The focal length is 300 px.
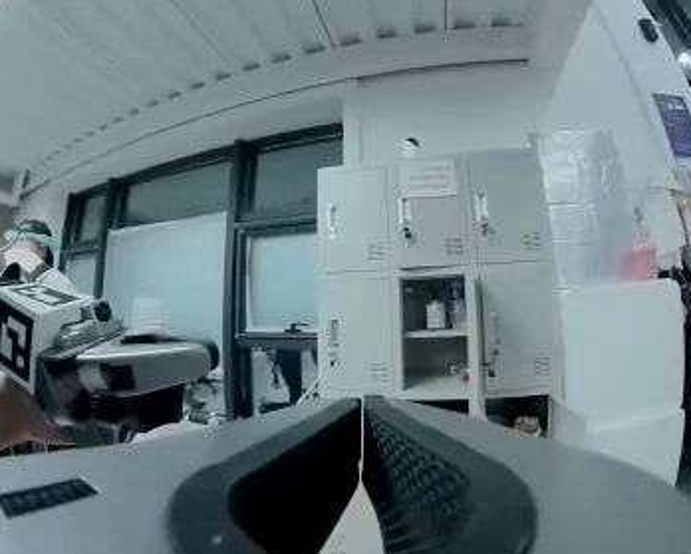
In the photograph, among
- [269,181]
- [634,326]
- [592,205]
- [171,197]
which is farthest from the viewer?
[171,197]

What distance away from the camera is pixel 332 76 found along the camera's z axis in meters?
1.646

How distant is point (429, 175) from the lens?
1.066 metres

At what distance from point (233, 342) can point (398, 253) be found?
147.7cm

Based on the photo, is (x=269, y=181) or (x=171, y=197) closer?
(x=269, y=181)

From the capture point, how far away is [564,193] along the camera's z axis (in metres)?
0.991

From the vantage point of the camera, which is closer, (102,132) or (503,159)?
(503,159)

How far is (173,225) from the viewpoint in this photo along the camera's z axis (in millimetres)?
2379

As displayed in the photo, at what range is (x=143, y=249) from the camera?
96.72 inches

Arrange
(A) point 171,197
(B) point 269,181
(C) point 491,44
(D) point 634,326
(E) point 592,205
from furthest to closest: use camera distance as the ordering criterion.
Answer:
1. (A) point 171,197
2. (B) point 269,181
3. (C) point 491,44
4. (E) point 592,205
5. (D) point 634,326

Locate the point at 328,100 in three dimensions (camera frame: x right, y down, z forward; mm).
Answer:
(-121, -1154, 1771)

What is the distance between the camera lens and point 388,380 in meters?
1.063

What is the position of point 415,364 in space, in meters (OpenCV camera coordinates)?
(0.304, 0.384, 1.273)

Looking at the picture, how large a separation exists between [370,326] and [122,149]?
2.746 m

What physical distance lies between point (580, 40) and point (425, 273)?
2.014 meters

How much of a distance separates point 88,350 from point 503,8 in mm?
2196

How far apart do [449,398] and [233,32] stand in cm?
223.1

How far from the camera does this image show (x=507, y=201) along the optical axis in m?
0.989

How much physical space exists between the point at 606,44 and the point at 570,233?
1.670m

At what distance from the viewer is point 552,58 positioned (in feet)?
4.196

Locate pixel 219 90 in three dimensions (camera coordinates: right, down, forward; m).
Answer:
(-0.942, -1.346, 1.877)

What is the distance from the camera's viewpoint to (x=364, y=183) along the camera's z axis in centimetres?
114.8

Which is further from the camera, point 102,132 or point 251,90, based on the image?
point 102,132
